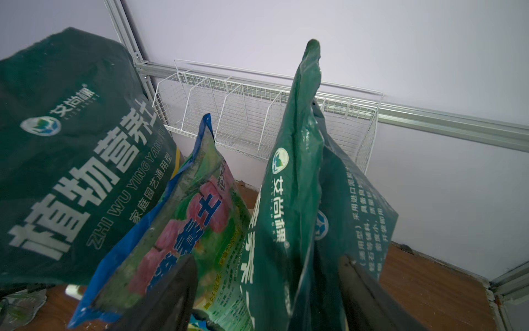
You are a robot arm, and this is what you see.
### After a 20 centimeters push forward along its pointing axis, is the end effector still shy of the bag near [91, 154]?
No.

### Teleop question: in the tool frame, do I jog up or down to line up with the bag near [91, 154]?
Up.

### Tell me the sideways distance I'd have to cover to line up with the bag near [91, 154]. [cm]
Left by 15.1 centimeters.

